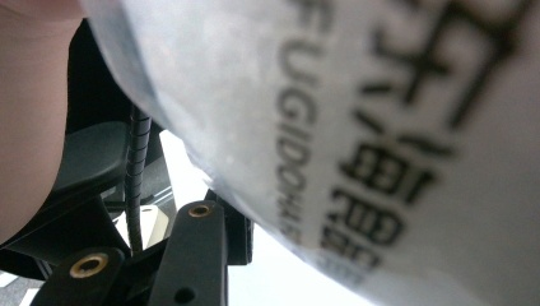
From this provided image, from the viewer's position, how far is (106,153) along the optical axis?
24.6 cm

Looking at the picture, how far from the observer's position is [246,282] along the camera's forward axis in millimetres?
217

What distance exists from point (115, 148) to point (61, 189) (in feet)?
0.170

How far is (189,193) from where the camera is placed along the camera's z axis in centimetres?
30.4

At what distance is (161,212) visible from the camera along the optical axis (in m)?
1.140

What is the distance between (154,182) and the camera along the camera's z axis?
133.3 centimetres

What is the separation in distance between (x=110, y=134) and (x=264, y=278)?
0.196m

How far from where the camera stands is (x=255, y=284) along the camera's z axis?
0.701ft

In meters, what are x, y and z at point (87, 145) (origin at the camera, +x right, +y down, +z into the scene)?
(-0.170, -0.006, 0.257)

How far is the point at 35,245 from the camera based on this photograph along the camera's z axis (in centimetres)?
25.8

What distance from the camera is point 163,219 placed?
3.741ft

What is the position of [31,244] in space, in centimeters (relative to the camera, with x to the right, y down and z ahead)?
(-22.1, 8.5, 25.5)

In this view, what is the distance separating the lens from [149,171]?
1.395 m

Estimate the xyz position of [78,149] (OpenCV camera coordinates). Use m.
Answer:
(-0.177, -0.003, 0.255)
